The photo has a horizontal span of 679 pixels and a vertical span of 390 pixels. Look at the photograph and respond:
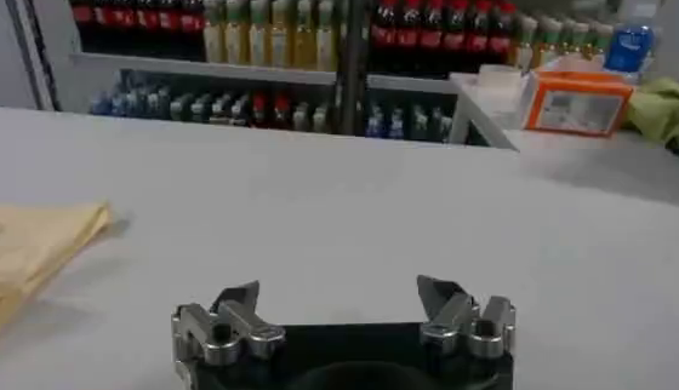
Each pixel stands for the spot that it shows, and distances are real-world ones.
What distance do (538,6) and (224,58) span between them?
111.3 cm

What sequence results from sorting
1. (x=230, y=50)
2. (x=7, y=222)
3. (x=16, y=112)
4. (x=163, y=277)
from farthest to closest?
(x=230, y=50) > (x=16, y=112) > (x=7, y=222) > (x=163, y=277)

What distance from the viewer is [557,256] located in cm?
37.9

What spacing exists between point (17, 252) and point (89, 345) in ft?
0.442

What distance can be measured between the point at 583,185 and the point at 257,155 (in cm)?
42.5

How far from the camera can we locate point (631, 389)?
10.06 inches

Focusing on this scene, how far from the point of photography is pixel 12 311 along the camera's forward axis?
0.267 metres

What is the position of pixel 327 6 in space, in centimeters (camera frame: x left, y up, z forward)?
(3.6, 57.5, 123.8)

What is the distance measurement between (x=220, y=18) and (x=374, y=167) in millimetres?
1000

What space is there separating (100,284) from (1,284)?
0.069 metres

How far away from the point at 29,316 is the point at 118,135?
0.346 meters

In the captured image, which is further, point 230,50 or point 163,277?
point 230,50

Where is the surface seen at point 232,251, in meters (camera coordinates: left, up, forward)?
(0.094, -0.049, 0.347)

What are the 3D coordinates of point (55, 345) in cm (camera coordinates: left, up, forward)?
(18.1, -9.6, 24.6)

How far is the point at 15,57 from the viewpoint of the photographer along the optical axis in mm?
1957

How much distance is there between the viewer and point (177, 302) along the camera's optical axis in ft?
0.947

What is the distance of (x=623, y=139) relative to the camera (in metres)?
0.702

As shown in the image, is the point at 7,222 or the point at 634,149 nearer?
the point at 7,222

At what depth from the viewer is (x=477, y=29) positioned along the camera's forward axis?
4.024 feet

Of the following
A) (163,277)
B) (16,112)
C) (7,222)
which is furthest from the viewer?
(16,112)

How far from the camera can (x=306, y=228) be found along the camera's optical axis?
0.386 meters

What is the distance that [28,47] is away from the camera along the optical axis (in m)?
1.927

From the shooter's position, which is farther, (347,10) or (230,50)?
(230,50)
